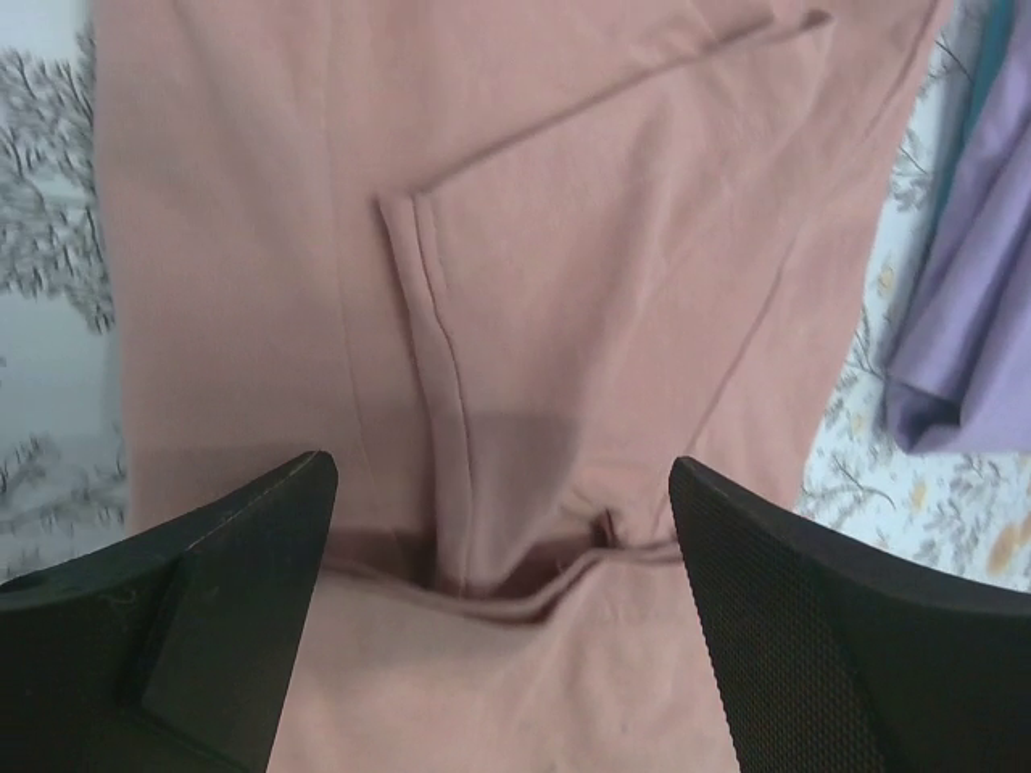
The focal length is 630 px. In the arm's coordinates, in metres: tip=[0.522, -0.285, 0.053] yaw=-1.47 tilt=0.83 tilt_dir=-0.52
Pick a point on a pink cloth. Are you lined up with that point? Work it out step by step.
Pink cloth: at (509, 256)
Spot straight below the gripper: (473, 455)
Offset right in the image ~ 0.025 m
Offset up in the image ~ 0.048 m
Image right, in the arm's axes = (cos(yaw), sin(yaw)) = (cos(-1.47), sin(-1.47)) = (0.101, -0.995)
Image up, in the arm's axes = (-sin(yaw), cos(yaw)) = (0.995, 0.101)
Move = offset right * image right + offset up * image up = 0.025 * (0.101, -0.995) + 0.048 * (0.995, 0.101) = (0.050, -0.020) m
Goal = tip + move = (0.522, -0.285) + (0.050, -0.020) = (0.572, -0.305) m
Length of the move = sqrt(0.050**2 + (-0.020)**2) = 0.054 m
Lined up (within 0.02 m)? 0.054 >= 0.02, so no
